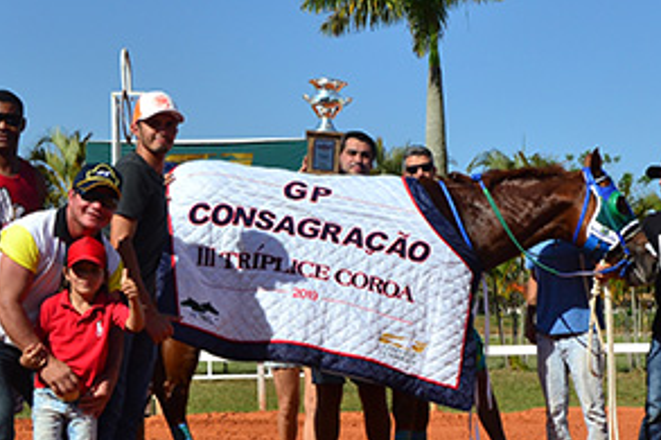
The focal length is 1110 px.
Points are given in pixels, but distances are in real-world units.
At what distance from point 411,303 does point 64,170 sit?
90.6ft

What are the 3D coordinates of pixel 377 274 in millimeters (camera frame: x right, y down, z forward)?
(281, 320, 6583)

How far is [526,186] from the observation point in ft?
22.9

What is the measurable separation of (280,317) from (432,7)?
15.1 m

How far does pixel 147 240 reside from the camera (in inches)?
243

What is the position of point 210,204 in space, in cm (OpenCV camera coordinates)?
(-67, -8, 647)

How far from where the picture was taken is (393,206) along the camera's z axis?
264 inches

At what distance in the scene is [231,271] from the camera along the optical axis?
6432 millimetres

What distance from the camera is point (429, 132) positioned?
20323 mm

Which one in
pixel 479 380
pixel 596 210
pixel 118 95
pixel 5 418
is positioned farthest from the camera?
pixel 118 95

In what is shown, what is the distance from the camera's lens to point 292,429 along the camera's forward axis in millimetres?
8206

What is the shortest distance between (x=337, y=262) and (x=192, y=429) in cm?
572

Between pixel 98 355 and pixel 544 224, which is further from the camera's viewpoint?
pixel 544 224

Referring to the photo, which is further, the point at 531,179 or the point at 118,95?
the point at 118,95

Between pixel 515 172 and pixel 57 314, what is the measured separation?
2.99m

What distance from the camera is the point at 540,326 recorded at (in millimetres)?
7109

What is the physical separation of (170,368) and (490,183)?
228cm

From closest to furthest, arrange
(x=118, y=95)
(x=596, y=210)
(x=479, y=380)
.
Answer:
(x=596, y=210) → (x=479, y=380) → (x=118, y=95)

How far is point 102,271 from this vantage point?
5590 mm

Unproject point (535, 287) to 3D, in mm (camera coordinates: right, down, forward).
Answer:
(1418, 464, 7592)

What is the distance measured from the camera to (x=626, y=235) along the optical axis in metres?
6.72

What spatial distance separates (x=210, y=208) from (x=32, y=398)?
4.78 feet

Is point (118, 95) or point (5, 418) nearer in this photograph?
point (5, 418)
